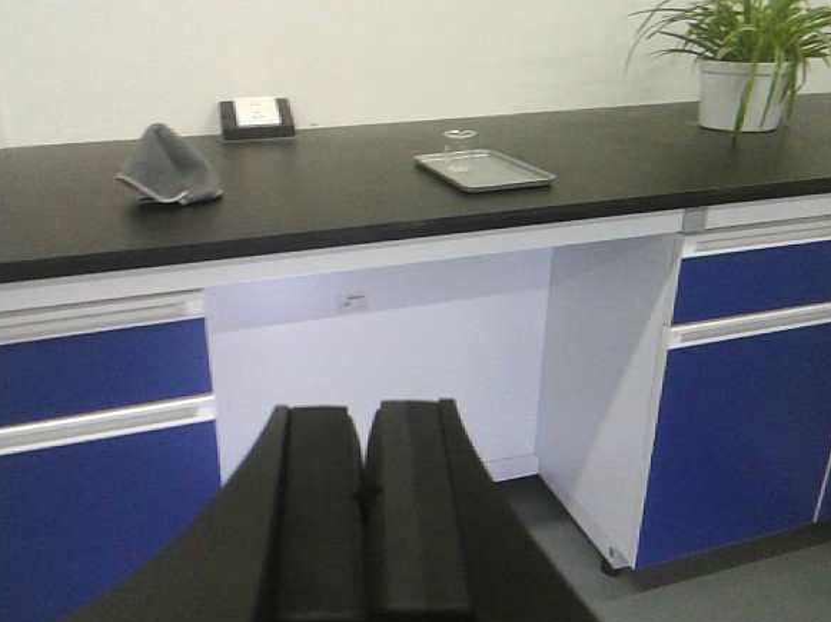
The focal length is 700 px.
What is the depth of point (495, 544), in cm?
8.0
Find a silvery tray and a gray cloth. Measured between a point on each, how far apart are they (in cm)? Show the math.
Silvery tray: pixel (479, 169), depth: about 111.4 cm
Gray cloth: pixel (165, 169), depth: about 98.0 cm
Offset in the image plane: about 45.9 cm
Depth offset = 111.4 - 98.0 = 13.4 cm
Distance = sqrt(offset in the image plane^2 + depth offset^2) = sqrt(45.9^2 + 13.4^2) = 47.8 cm
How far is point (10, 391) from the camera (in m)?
0.855
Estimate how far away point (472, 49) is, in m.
1.594
